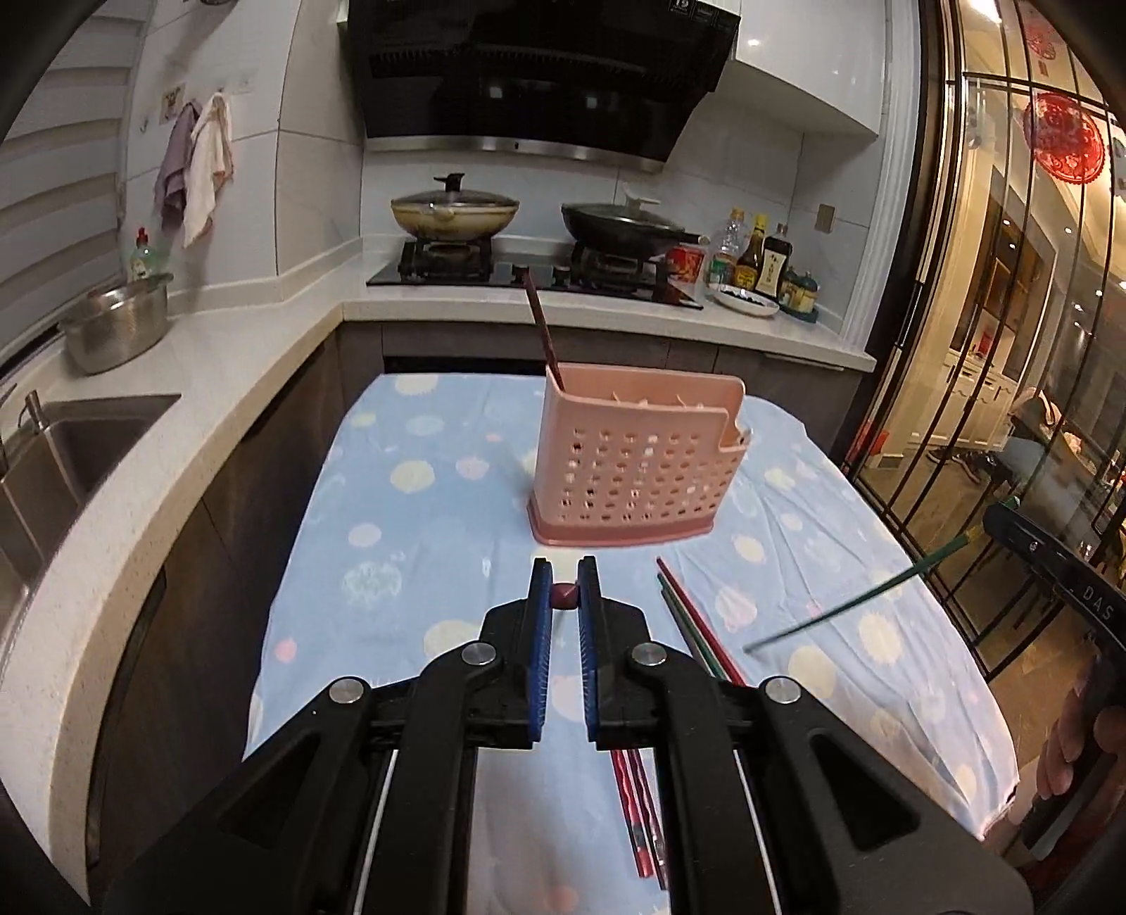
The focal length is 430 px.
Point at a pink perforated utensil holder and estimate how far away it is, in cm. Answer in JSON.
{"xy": [639, 455], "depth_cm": 33.4}
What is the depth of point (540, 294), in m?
0.84
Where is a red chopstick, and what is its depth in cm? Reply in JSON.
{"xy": [725, 662], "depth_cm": 29.3}
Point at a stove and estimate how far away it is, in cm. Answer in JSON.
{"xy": [592, 271], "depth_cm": 103.1}
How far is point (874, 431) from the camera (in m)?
1.02
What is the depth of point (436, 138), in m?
0.95
